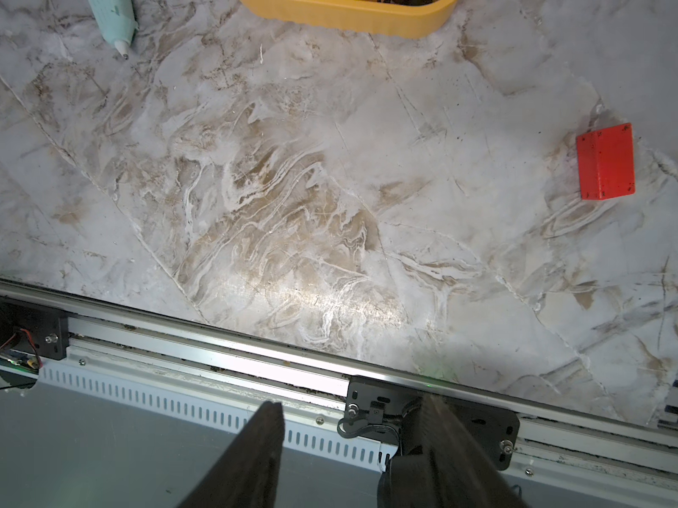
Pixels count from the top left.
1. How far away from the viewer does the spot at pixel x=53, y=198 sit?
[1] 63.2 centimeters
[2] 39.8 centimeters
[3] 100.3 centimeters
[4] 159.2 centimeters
2
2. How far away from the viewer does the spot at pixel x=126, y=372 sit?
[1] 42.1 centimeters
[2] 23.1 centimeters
1
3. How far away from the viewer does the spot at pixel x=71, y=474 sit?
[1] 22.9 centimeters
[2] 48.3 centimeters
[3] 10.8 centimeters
2
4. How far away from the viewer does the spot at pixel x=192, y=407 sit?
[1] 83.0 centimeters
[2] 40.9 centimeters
2
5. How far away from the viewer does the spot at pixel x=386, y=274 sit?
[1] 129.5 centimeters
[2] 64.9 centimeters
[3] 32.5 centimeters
3
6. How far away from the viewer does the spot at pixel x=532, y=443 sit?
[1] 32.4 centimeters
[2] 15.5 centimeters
1
